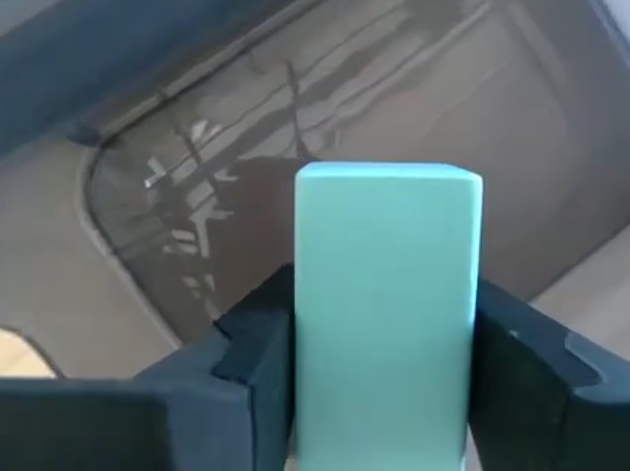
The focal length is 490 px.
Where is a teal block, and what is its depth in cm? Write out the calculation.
Location: (389, 215)
Opposite edges: (296, 317), (473, 317)
Apparent size = 473 − 296 = 177 px
Physical size ≈ 2.8 cm
Depth = focal length × physical size / apparent size = 490 × 2.8 / 177 = 7.8 cm
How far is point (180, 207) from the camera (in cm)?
14.6
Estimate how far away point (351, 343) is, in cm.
7.9
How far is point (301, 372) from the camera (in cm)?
7.9
